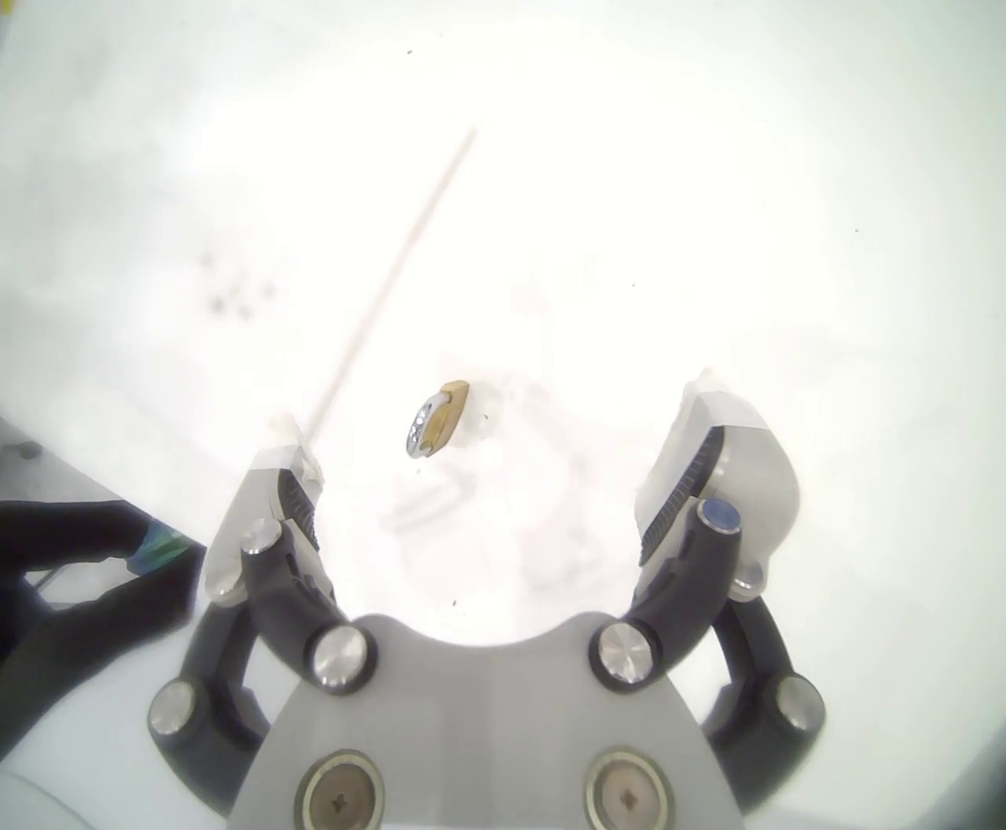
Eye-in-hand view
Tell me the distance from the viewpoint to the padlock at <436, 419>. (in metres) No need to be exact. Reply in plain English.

The distance between the lens and the padlock at <436, 419> is 0.22 metres.

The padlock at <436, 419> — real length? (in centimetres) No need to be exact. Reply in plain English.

The true length of the padlock at <436, 419>, not its pixel size, is 5 centimetres.

